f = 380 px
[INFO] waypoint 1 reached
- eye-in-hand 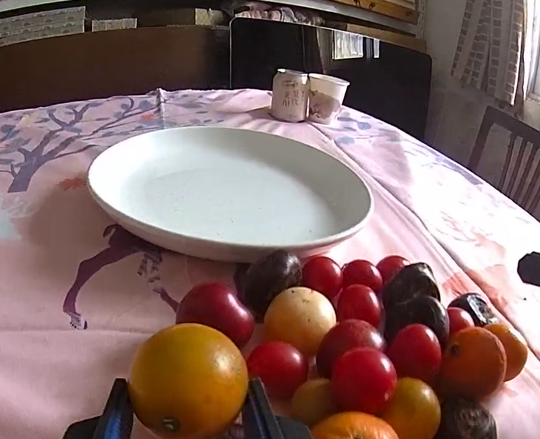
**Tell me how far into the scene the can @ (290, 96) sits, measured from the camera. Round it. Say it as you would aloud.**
twenty-six inches

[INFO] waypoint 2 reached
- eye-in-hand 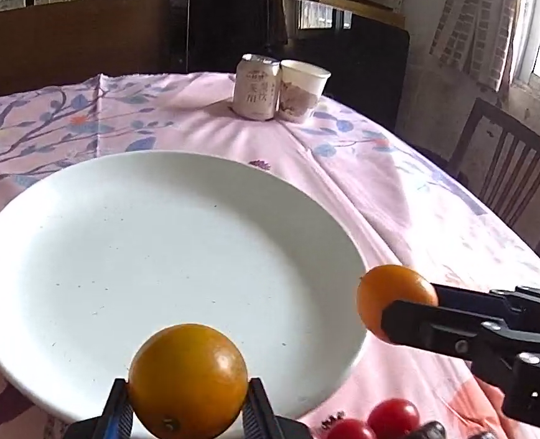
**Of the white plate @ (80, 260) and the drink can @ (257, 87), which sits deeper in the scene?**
the drink can

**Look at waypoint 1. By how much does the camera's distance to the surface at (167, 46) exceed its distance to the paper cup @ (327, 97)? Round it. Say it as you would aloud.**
twenty-three inches

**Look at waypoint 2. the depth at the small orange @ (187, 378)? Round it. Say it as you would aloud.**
four inches

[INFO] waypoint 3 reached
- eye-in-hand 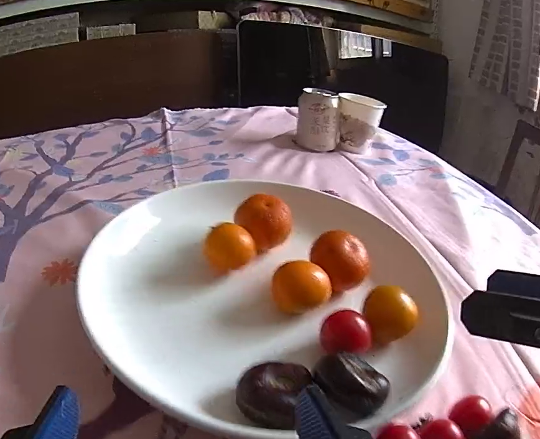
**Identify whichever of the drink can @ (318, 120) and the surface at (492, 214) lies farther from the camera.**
the drink can @ (318, 120)

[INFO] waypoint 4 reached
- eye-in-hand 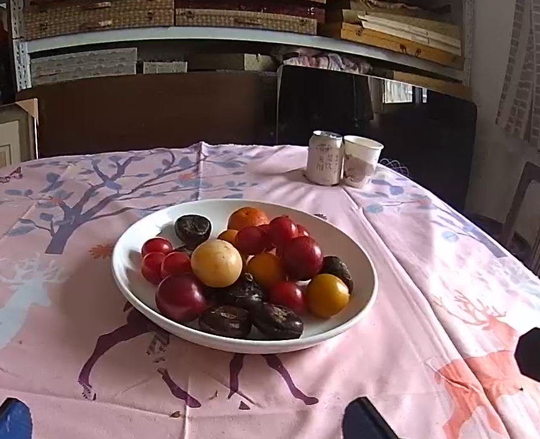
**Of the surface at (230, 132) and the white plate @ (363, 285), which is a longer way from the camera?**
the surface at (230, 132)

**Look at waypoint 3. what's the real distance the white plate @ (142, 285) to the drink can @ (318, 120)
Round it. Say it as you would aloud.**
sixteen inches

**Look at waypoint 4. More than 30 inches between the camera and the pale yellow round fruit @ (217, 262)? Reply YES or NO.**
NO

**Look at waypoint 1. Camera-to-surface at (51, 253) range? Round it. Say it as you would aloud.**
ten inches

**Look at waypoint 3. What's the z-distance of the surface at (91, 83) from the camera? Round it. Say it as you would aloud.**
forty-two inches

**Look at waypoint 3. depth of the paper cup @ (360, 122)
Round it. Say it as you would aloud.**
twenty-two inches

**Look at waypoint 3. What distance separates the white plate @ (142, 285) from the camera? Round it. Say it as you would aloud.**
ten inches

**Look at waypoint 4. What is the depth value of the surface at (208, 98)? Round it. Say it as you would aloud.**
fifty-three inches

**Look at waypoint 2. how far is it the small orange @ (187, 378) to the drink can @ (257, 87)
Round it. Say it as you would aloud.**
nineteen inches

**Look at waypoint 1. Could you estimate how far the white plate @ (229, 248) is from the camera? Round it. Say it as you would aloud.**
nine inches

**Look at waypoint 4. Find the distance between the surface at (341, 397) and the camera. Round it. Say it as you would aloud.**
ten inches

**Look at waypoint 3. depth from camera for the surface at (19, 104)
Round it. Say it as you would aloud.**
thirty-nine inches

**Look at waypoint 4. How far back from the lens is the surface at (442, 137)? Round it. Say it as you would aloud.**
sixty-one inches

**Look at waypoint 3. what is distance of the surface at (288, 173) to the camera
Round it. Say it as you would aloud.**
nineteen inches

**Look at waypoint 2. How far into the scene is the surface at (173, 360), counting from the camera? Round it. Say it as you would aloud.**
four inches

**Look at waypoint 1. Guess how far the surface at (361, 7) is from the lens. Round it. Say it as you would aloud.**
fifty-seven inches

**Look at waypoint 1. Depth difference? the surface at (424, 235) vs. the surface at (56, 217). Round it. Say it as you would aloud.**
three inches

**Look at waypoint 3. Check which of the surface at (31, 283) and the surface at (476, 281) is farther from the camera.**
the surface at (476, 281)

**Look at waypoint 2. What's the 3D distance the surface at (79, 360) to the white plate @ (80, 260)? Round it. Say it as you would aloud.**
three inches

